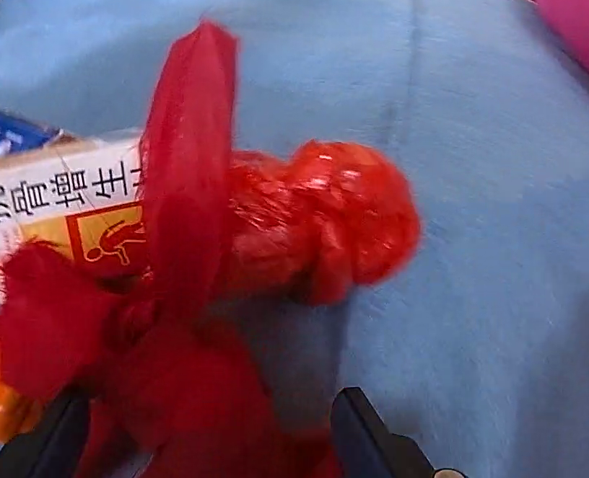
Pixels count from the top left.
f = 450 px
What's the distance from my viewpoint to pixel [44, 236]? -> roughly 12.4 cm
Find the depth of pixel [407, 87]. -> roughly 28.2 cm
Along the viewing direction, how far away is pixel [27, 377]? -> roughly 10.4 cm
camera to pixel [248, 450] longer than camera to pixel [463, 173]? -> no
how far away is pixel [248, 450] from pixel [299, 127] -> roughly 18.4 cm
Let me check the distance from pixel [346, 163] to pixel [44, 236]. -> roughly 10.1 cm
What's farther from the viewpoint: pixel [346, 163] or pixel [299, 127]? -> pixel [299, 127]
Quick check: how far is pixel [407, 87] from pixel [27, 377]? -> roughly 27.4 cm
